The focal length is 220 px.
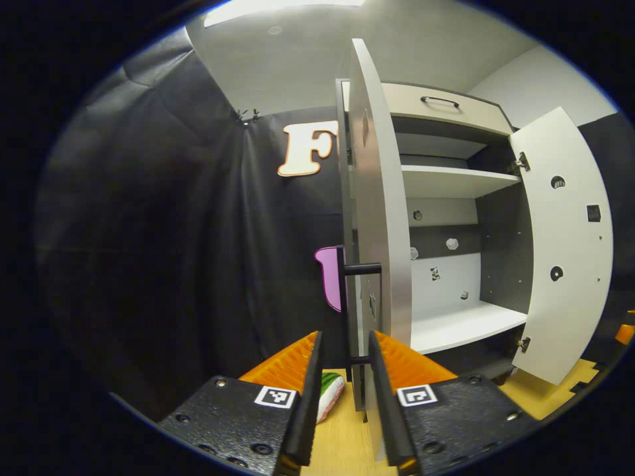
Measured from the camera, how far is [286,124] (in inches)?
31.39

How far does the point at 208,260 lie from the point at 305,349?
1.852 feet

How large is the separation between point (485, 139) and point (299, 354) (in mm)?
700

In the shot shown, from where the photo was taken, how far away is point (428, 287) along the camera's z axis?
627 mm

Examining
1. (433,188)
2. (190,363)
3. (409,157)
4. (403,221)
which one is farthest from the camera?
(409,157)

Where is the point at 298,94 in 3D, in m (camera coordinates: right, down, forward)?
(-0.123, -0.806, 0.819)

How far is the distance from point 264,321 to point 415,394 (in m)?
0.827

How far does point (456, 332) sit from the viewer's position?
40.2 cm

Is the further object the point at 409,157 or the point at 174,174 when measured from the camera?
the point at 409,157

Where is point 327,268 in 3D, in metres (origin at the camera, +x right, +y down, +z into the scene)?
(0.035, 0.124, 0.741)

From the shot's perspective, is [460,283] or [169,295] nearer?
[169,295]

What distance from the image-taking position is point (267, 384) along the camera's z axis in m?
0.072

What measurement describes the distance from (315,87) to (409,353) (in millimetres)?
1174

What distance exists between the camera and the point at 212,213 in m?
0.611

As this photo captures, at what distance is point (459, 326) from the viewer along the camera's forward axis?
1.415 ft

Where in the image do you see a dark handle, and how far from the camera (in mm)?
(438,102), 359 mm

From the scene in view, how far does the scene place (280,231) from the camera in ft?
2.547

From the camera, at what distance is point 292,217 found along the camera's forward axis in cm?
77.3
